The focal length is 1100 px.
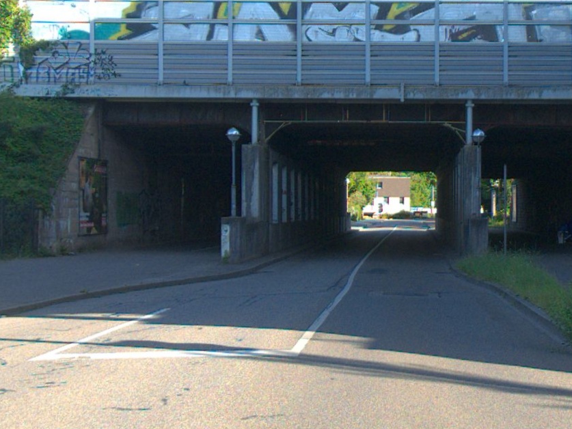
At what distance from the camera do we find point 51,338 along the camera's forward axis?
15515mm

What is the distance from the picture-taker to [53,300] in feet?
75.3

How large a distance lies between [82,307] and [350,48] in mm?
20909

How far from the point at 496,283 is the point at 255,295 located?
613cm

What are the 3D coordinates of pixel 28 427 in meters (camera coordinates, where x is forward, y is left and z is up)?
(8.69, 1.94, -1.54)

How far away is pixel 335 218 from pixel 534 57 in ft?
121

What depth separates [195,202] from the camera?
6003 centimetres

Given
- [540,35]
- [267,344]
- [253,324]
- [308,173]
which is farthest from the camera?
[308,173]

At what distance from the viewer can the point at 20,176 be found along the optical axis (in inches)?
1447

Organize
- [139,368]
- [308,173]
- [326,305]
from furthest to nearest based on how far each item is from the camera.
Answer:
[308,173] → [326,305] → [139,368]

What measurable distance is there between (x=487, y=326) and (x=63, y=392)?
7.70 metres

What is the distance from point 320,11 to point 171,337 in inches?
1061

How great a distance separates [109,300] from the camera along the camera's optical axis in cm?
2347

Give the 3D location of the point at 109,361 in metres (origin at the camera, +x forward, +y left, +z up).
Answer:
(12.62, 1.95, -1.56)

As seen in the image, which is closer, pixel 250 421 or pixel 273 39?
pixel 250 421

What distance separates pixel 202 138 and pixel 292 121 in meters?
9.20

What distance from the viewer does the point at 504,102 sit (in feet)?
134

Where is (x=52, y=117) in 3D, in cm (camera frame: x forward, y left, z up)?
(4028, 816, 324)

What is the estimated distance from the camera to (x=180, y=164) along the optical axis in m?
56.2

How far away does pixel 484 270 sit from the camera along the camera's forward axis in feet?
91.6

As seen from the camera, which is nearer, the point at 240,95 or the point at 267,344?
the point at 267,344

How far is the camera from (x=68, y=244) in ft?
125

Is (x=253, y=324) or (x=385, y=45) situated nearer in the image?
(x=253, y=324)
